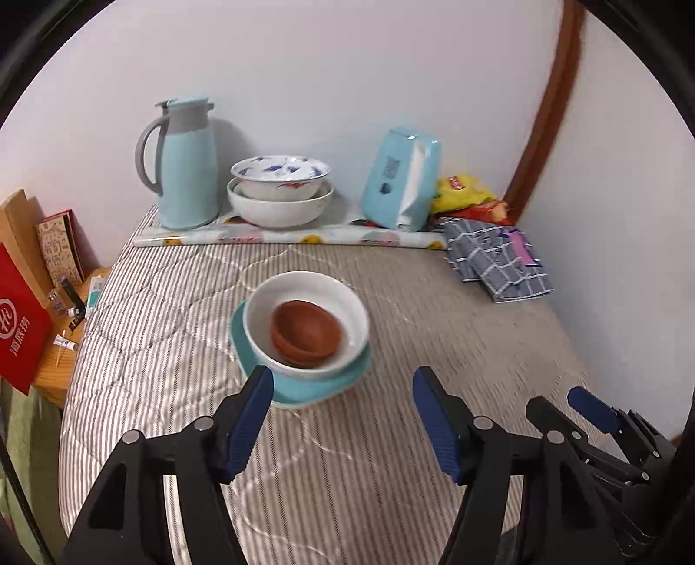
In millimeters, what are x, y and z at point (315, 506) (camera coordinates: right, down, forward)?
(-27, 195, 199)

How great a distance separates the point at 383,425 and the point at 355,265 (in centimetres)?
26.1

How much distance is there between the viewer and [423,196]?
41.4 centimetres

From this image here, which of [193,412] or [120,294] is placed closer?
[193,412]

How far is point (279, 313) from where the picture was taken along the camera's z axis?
0.258 meters

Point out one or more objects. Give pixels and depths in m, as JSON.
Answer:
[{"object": "teal plate", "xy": [304, 387], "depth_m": 0.256}, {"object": "pale-blue jug", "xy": [187, 174], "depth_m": 0.357}, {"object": "striped bed cover", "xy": [391, 456], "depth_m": 0.246}, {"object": "white bowl", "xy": [348, 324], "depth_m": 0.284}, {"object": "brown bowl", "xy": [306, 333], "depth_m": 0.269}]

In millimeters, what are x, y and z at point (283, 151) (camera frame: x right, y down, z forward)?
(-128, -320, 496)

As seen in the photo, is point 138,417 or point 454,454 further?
point 138,417

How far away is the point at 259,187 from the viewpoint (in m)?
0.383

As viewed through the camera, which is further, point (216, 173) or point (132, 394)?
point (216, 173)

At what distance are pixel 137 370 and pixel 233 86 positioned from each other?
0.518 m

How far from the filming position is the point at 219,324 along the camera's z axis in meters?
0.316

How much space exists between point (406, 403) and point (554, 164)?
767mm

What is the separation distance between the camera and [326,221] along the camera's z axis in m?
0.514

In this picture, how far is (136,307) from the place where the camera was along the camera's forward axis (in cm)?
30.1

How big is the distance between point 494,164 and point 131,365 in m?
0.913

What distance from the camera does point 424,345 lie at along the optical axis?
35.5 centimetres

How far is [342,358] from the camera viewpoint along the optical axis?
252mm
